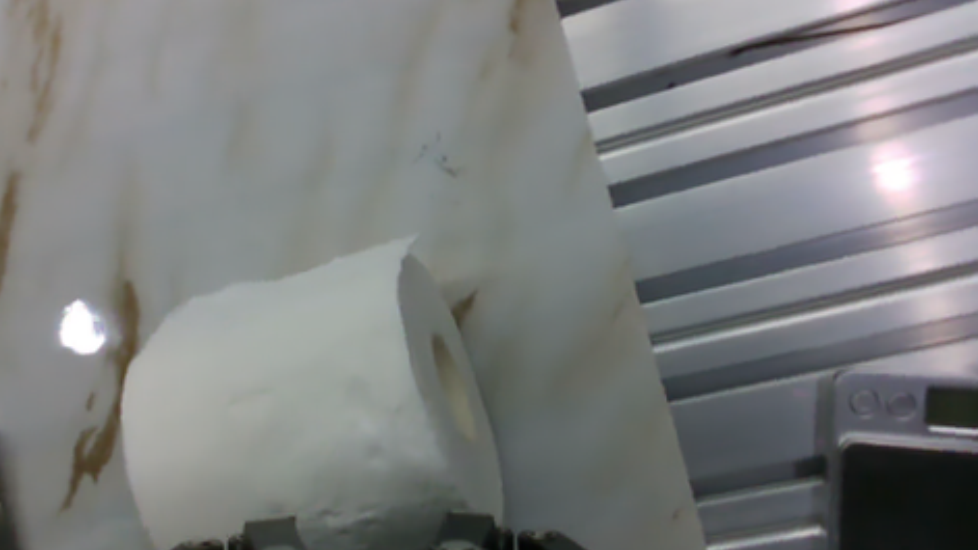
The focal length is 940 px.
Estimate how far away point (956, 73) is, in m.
0.347
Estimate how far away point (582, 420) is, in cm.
37.8
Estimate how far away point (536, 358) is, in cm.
38.2
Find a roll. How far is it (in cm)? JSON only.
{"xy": [302, 407], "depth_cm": 30.1}
